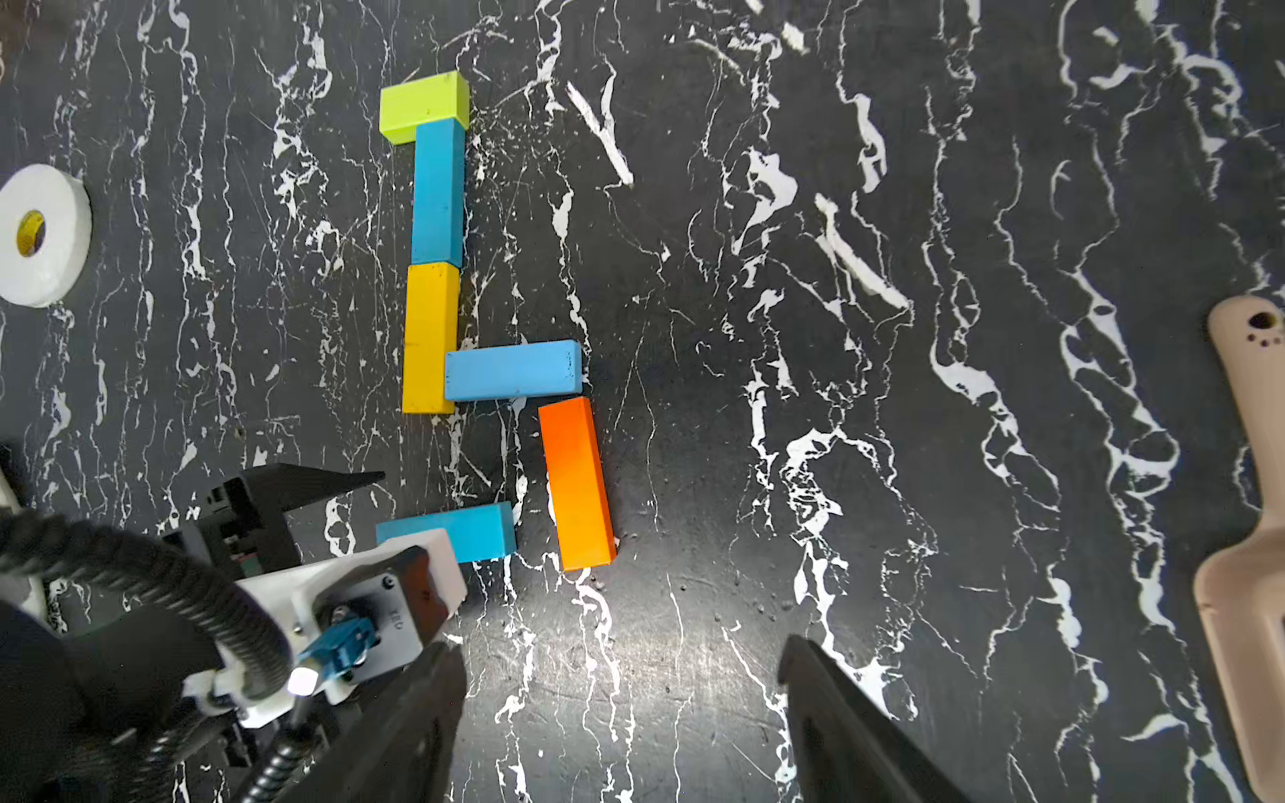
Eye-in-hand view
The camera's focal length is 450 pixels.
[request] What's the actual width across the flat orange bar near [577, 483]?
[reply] 3.2 centimeters
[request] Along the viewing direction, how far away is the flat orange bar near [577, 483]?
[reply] 25.5 centimeters
